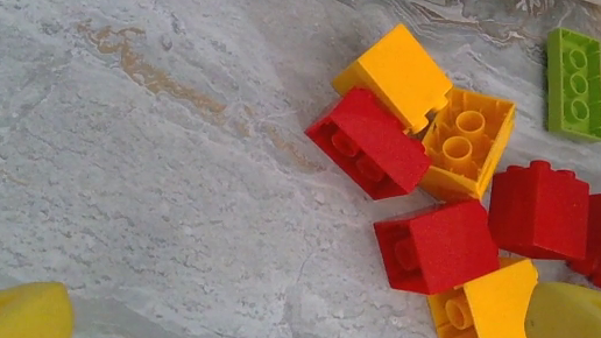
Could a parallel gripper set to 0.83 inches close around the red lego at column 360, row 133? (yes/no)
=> No.
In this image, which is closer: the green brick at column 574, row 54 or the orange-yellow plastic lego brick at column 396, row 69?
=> The orange-yellow plastic lego brick.
